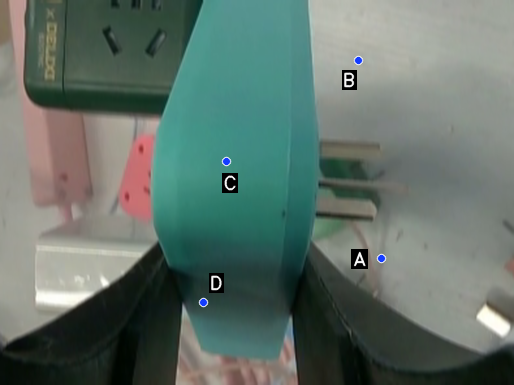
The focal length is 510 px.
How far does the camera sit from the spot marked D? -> The camera is 13.5cm from the spot marked D.
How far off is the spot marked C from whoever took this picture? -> I'd say 10.6cm.
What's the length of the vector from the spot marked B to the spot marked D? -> Estimated: 21.1cm.
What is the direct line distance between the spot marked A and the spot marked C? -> Roughly 21.5cm in a straight line.
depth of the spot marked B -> Looks like 30.1cm.
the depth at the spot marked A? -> The depth is 30.1cm.
